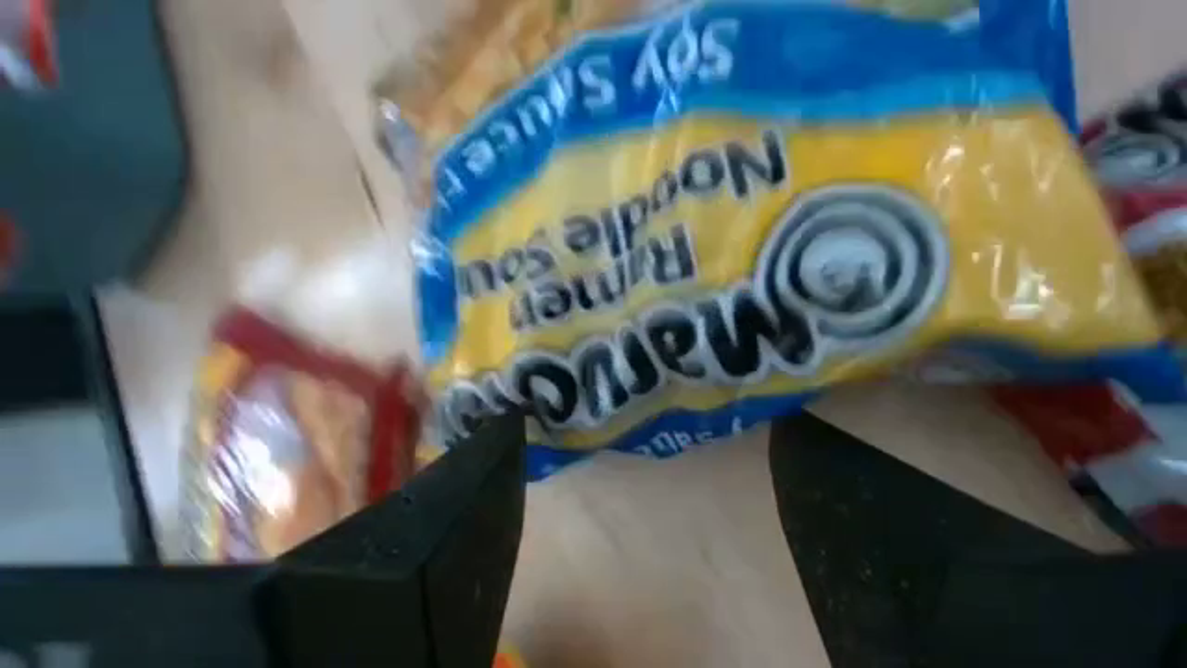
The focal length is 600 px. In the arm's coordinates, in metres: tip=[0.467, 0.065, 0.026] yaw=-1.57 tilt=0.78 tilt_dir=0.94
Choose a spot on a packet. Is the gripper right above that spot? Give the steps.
Packet: pixel (761, 197)
Where the gripper would land: (649, 435)
Offset right in the picture: about 0.026 m
Offset up in the picture: about 0.037 m
Picture right, in the arm's axes = (cos(yaw), sin(yaw)) = (cos(-1.57), sin(-1.57)) = (0.001, -1.000)
Picture up, in the arm's axes = (-sin(yaw), cos(yaw)) = (1.000, 0.001)
Move = offset right * picture right + offset up * picture up = 0.026 * (0.001, -1.000) + 0.037 * (1.000, 0.001) = (0.037, -0.026) m
Target = tip + move = (0.467, 0.065) + (0.037, -0.026) = (0.504, 0.039) m
Length of the move = sqrt(0.037^2 + (-0.026)^2) = 0.045 m
Lined up (within 0.02 m)? 0.045 >= 0.02, so no
